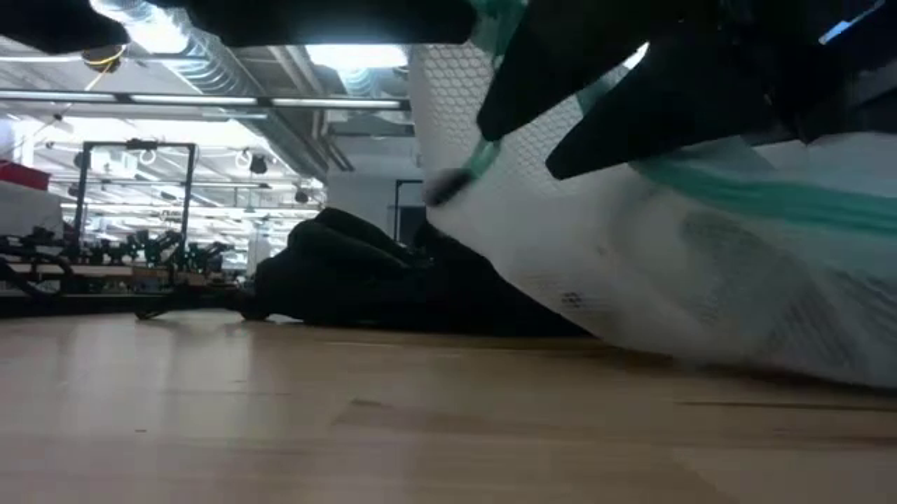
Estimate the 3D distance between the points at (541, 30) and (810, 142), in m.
0.120
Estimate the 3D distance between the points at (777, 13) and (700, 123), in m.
0.036
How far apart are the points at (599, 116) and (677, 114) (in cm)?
2.9
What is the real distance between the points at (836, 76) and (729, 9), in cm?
4.8
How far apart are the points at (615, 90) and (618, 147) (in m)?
0.026
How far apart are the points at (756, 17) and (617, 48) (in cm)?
6.8
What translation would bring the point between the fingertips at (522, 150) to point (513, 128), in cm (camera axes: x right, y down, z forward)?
-0.7, -0.3, -2.3
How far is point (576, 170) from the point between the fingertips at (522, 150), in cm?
2.5
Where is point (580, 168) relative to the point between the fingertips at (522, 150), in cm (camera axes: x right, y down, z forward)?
2.5, 0.6, 0.6
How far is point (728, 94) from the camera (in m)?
0.154
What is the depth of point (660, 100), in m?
0.169
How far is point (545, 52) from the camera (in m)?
0.137
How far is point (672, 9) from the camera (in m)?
0.111
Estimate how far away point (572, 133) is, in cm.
18.8
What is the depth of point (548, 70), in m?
0.136
